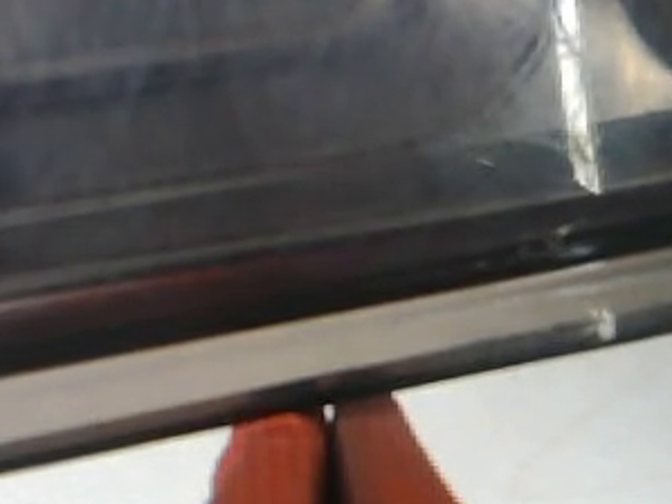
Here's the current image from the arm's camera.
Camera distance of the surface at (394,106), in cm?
Around 18.3 cm.
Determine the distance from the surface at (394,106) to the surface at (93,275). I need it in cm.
It comes to 5.7 cm.
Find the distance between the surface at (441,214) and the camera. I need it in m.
Depth: 0.188 m.
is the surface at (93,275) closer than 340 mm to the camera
yes
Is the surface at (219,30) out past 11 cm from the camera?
yes
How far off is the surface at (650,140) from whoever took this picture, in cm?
Looks like 19.2 cm.
